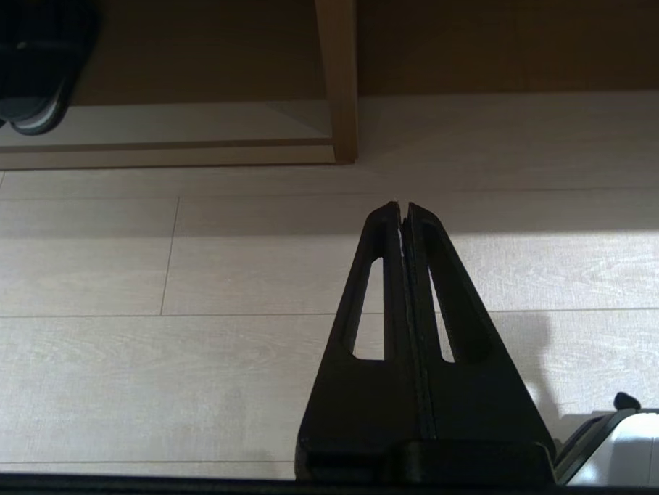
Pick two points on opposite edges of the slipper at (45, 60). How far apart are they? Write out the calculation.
Actual span ≈ 10.3 cm
Edge pixels: (16, 48), (78, 74)
Span in the image = sqrt((78 - 16)^2 + (74 - 48)^2) = 67 px
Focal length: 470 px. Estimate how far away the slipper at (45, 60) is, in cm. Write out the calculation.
Depth = focal length * actual span / span in the image = 470 * 10.3 / 67 = 72.3 cm
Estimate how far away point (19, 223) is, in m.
0.760
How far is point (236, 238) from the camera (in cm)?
74.3
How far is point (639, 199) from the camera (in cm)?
74.9
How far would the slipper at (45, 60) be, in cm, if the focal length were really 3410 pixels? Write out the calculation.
Depth = focal length * actual span / span in the image = 3410 * 10.3 / 67 = 524.2 cm
